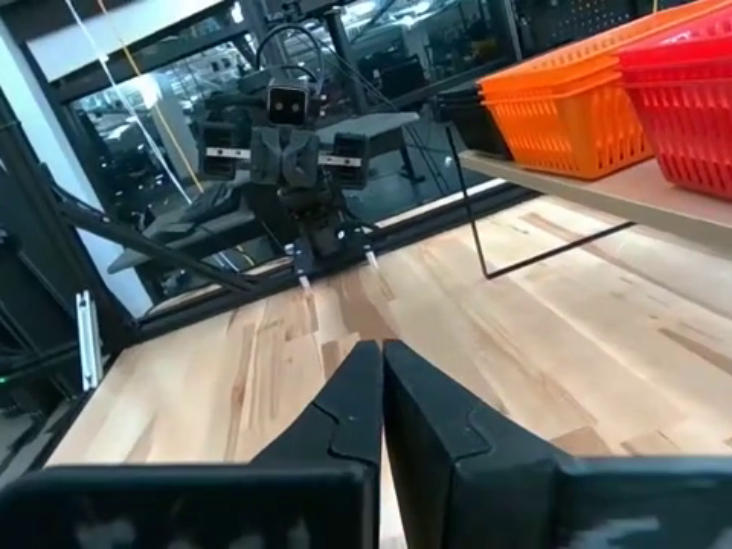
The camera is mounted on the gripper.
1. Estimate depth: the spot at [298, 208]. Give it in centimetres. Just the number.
72.5
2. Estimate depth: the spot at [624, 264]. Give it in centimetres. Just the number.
52.1
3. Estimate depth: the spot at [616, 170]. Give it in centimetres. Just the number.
31.2
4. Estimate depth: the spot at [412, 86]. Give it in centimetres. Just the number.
335.9
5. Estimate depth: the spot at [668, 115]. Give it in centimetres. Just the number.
23.1
